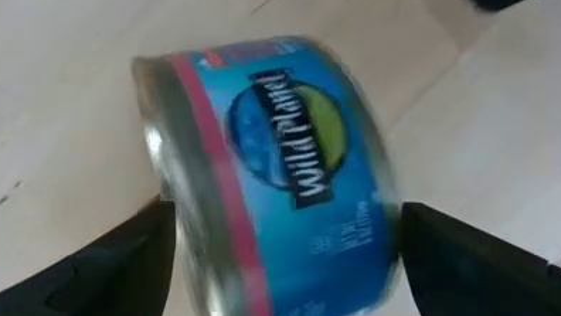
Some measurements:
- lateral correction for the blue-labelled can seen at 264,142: 0.4cm to the left
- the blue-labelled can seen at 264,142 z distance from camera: 8.5cm
